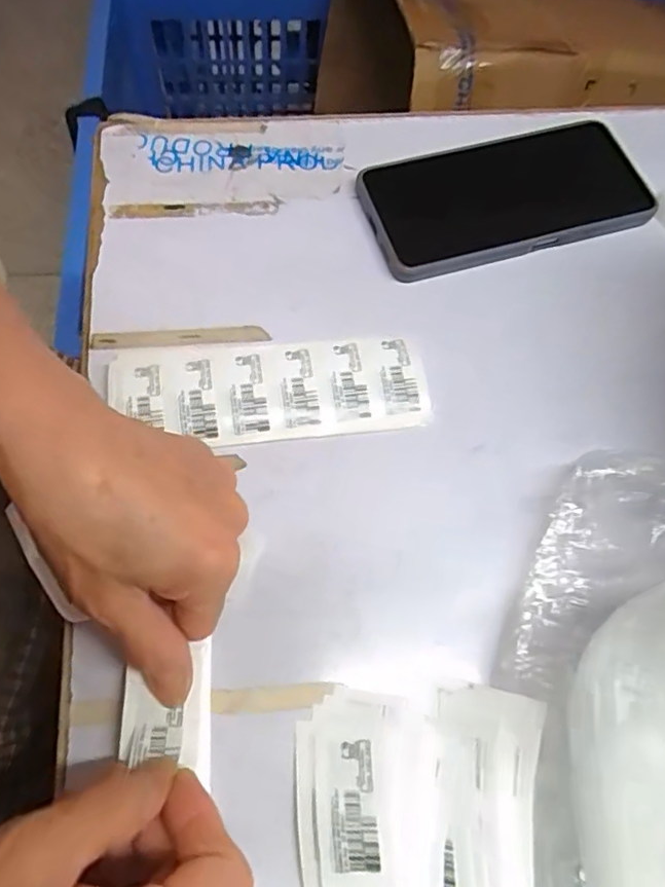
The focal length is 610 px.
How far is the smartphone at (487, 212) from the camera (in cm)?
35.7
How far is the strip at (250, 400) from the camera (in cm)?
30.7
